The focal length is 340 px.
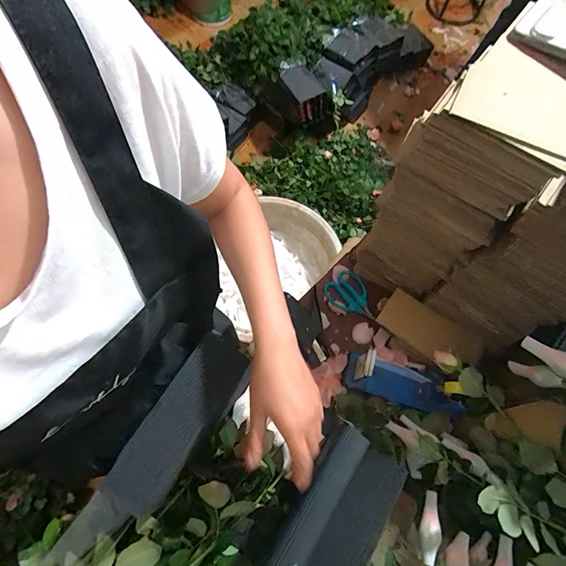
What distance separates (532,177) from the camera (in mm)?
370

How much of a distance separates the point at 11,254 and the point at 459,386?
21.06 inches

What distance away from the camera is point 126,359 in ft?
0.907

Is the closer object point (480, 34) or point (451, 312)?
point (451, 312)

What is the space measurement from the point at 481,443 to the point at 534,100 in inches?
19.42

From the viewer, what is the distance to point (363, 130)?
190.0 cm

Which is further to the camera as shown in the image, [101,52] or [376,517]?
[376,517]

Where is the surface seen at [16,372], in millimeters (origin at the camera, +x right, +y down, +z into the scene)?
(-168, 56, 213)

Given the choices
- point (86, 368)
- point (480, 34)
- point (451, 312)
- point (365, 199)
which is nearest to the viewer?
point (86, 368)

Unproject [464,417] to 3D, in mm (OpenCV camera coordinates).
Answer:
(291, 215, 544)

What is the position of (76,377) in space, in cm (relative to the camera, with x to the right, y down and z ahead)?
(-14.6, 6.7, 23.9)

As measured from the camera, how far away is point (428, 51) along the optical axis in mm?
2072

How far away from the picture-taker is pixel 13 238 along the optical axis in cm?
19.1

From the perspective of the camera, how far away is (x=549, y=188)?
0.368m

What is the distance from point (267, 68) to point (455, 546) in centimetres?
180.9

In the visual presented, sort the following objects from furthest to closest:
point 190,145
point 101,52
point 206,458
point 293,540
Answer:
point 206,458
point 293,540
point 190,145
point 101,52

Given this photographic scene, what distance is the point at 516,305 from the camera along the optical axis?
50.7 centimetres

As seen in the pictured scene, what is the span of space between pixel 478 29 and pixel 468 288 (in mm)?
2292

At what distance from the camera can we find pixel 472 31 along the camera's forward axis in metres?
2.033

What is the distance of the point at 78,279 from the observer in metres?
0.228

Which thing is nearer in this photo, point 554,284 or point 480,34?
point 554,284

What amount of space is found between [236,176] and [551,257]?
402 mm

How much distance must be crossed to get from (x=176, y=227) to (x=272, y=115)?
1.824 metres
